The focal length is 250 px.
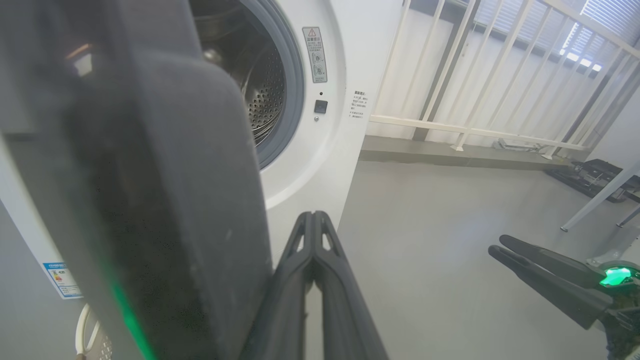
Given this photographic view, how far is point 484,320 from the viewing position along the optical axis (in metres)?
0.65

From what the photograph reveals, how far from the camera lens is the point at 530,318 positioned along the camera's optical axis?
0.68m

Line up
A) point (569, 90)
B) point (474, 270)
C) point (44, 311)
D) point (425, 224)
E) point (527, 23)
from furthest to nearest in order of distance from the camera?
point (569, 90), point (527, 23), point (425, 224), point (474, 270), point (44, 311)

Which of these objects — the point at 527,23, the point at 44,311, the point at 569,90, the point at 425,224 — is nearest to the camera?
the point at 44,311

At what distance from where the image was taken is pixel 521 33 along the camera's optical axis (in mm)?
1251

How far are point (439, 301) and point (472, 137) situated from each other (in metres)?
1.37

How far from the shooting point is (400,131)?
166.7 centimetres

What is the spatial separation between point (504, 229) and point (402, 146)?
28.45 inches

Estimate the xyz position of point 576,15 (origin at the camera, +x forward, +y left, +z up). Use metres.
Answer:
(1.215, -1.383, 0.852)

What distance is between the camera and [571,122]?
1717mm

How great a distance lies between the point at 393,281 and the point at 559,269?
0.56 meters

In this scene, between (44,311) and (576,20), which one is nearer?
(44,311)

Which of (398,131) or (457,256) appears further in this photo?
(398,131)

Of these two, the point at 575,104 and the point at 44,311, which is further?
the point at 575,104

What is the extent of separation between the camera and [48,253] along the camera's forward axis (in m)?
0.41

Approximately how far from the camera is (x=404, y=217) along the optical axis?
3.322 feet

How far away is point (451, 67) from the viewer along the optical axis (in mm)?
1355

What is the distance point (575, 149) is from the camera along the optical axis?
186.2cm

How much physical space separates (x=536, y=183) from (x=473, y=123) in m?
0.63

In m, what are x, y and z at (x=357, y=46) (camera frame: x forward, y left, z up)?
(0.376, -0.061, 0.196)

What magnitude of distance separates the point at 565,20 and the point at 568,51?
0.21 meters

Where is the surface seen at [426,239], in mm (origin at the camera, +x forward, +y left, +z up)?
(906, -401, -241)

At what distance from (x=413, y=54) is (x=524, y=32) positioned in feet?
1.93
